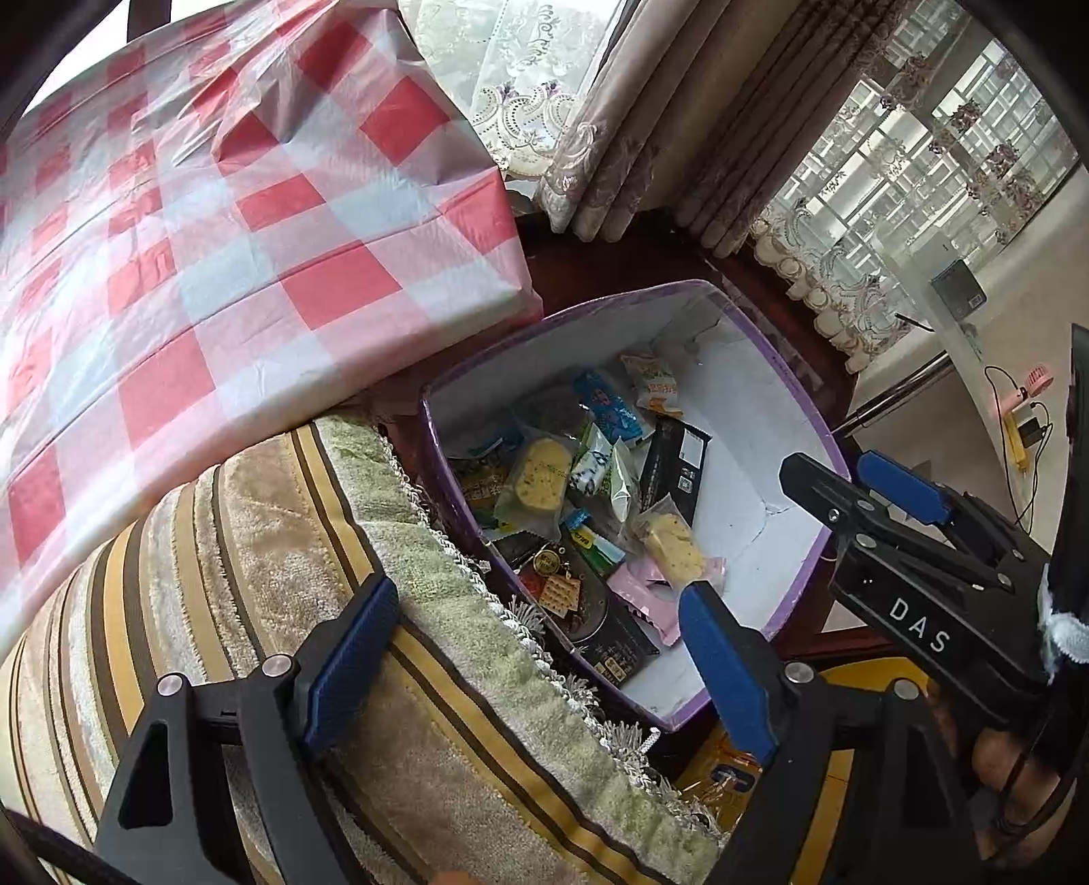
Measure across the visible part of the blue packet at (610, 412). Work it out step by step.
Real span ≈ 7.2 cm
Edges: (582, 374), (631, 440)
Apparent span = √((631 − 582)² + (440 − 374)²) = 82 px
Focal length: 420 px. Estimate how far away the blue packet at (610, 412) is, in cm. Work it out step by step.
Distance from the camera = focal length × real span ÷ apparent span = 420 × 7.2 ÷ 82 = 36.9 cm
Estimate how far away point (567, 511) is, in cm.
32.3
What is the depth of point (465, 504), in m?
0.201
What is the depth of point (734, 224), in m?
1.240
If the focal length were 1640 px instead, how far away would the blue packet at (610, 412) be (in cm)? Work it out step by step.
Distance from the camera = focal length × real span ÷ apparent span = 1640 × 7.2 ÷ 82 = 144.0 cm
